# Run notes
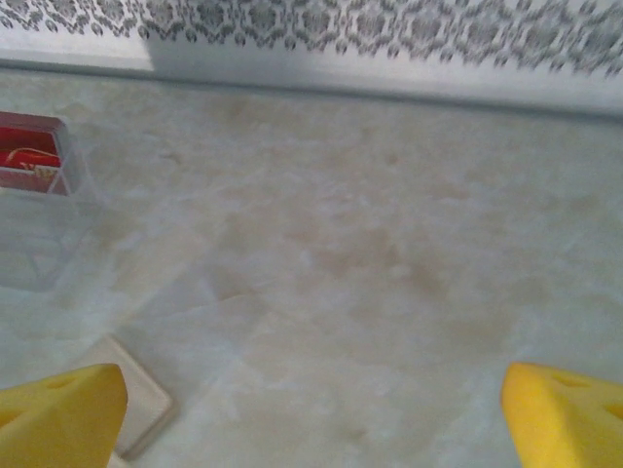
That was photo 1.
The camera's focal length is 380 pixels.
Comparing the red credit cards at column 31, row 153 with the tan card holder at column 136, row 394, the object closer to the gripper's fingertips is the tan card holder.
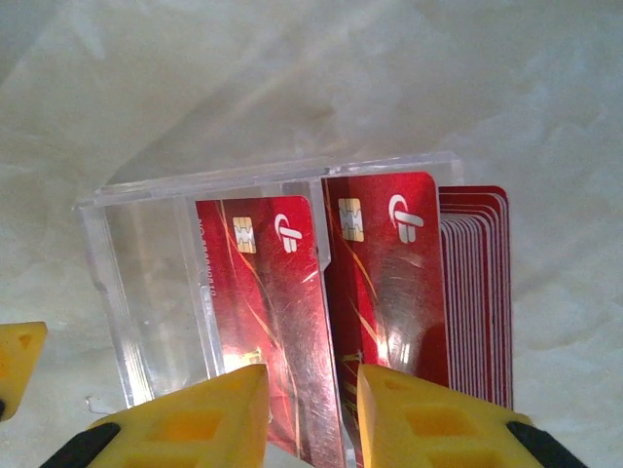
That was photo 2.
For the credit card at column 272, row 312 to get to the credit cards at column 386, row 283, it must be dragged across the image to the right.
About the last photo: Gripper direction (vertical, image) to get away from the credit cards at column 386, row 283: down.
